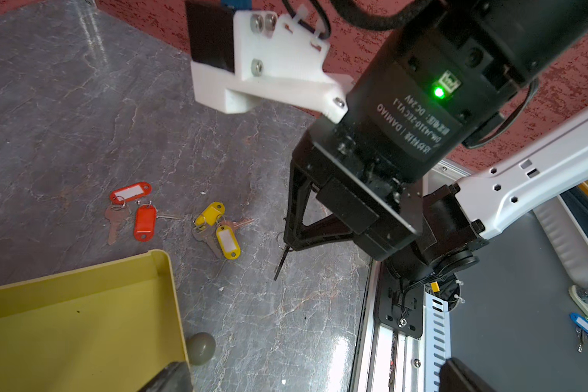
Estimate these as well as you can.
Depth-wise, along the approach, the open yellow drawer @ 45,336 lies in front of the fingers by 0.116 metres.
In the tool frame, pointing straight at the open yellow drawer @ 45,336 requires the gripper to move down.
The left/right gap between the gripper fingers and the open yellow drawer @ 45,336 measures 0.258 metres left.
